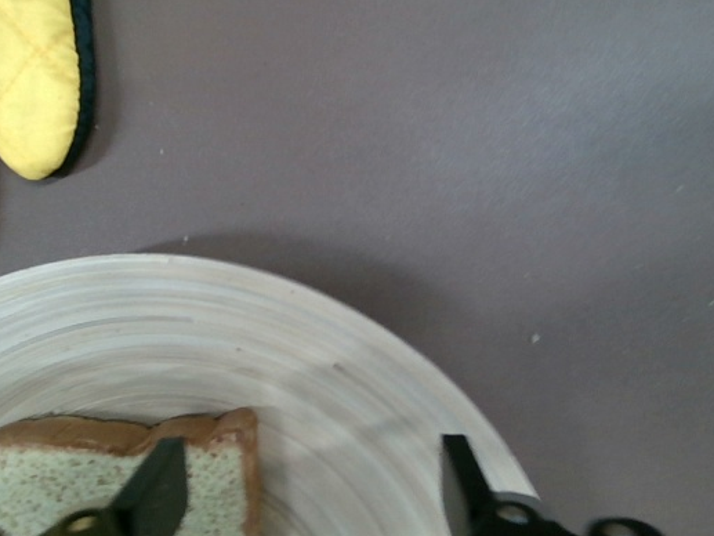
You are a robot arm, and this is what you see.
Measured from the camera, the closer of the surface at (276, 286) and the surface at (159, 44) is the surface at (276, 286).
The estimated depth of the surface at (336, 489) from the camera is 20.0 cm.
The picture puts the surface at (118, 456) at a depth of 18.4 cm.
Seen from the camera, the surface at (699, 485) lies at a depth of 21.3 cm.
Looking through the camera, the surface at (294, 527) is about 20.7 cm away.
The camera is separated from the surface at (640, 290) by 21.0 cm.
